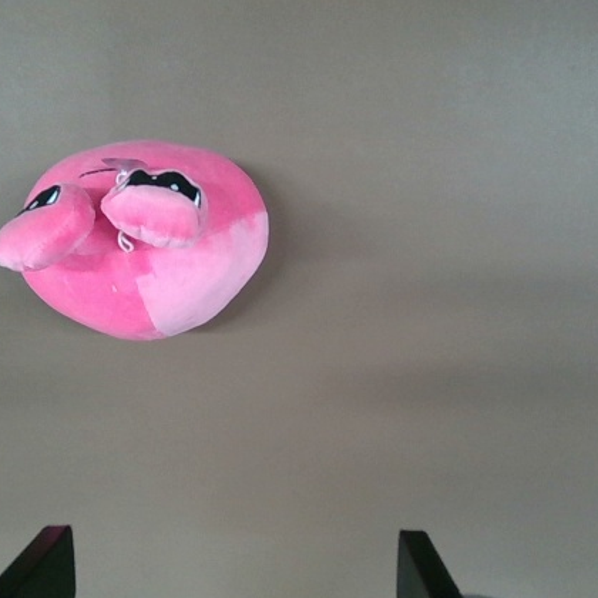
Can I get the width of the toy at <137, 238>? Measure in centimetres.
15 cm.

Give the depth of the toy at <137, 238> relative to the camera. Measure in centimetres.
31 cm.

